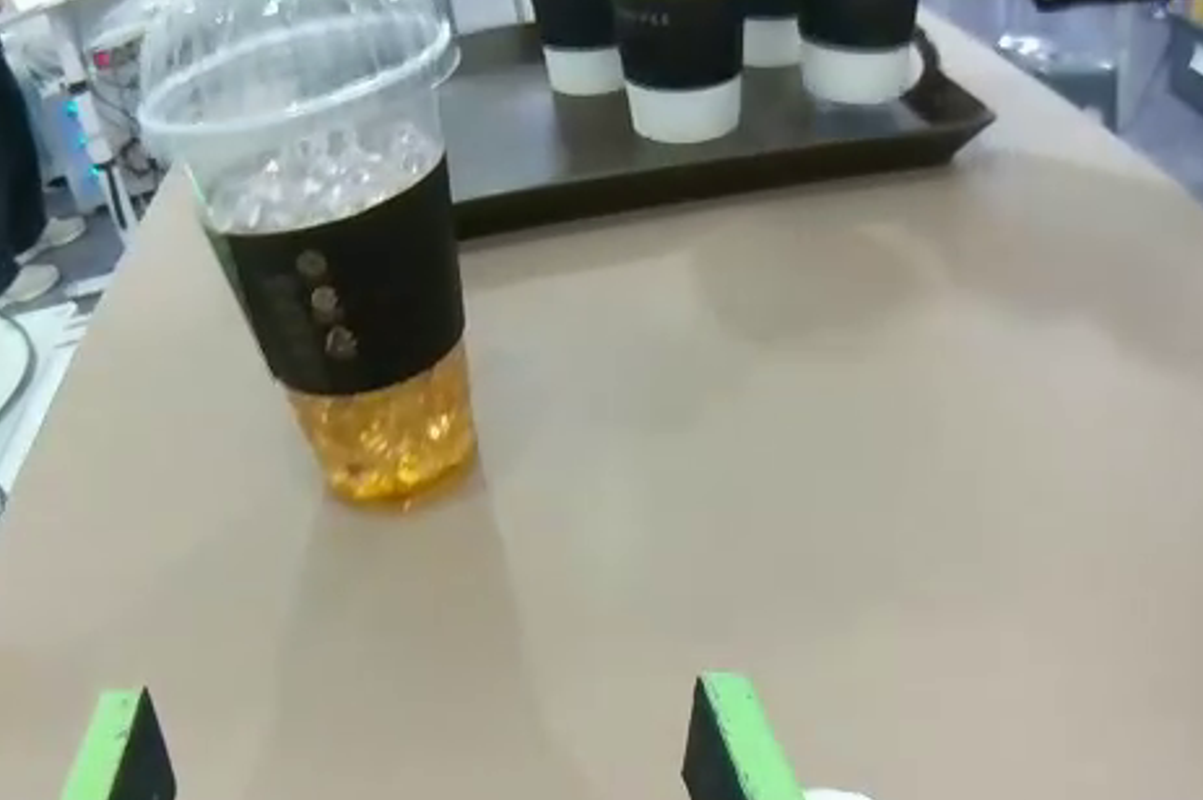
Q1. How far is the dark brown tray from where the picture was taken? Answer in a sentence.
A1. That's 20.7 inches.

